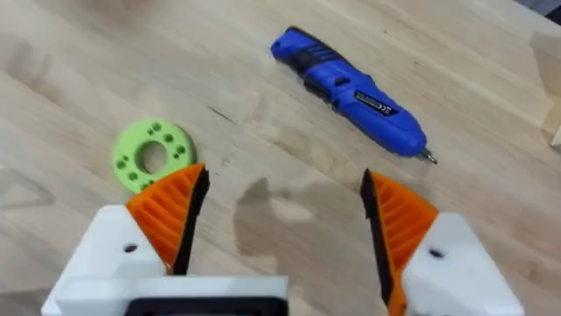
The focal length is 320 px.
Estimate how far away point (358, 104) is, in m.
0.351
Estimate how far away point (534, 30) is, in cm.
40.3
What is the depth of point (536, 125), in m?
0.389
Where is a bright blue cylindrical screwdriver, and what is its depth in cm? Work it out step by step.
Position in the image: (351, 88)
Opposite edges: (279, 36), (433, 156)
Apparent size = √((433 - 279)² + (156 - 36)²) = 195 px
Actual size ≈ 22.8 cm
Distance = focal length · actual size / apparent size = 320 · 22.8 / 195 = 37.4 cm
